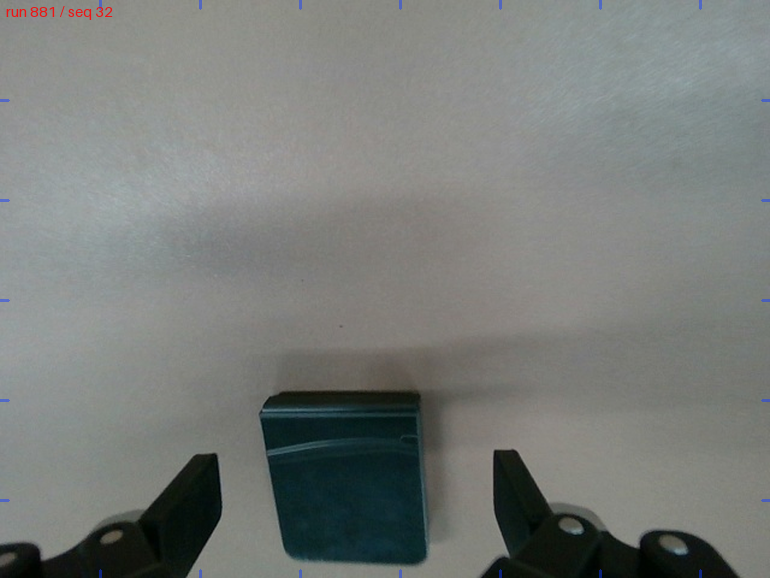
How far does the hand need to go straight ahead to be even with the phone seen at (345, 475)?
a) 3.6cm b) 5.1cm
a

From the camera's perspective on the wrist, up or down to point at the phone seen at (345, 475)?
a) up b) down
b

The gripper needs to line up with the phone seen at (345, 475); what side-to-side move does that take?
0.7cm left

